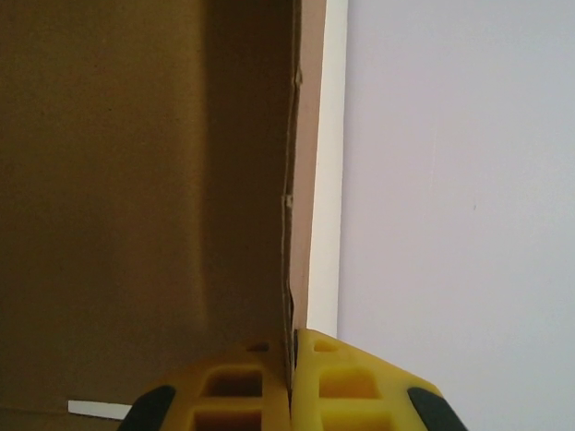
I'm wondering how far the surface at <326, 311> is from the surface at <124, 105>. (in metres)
~0.427 metres.
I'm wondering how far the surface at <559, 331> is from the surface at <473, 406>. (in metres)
~0.163 metres.
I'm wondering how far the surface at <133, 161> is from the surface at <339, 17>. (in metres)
~0.389 metres.
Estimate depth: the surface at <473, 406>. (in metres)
~0.511 metres.
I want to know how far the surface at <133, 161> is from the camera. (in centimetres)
~12.4 centimetres.
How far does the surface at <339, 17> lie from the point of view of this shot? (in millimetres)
~426 millimetres.
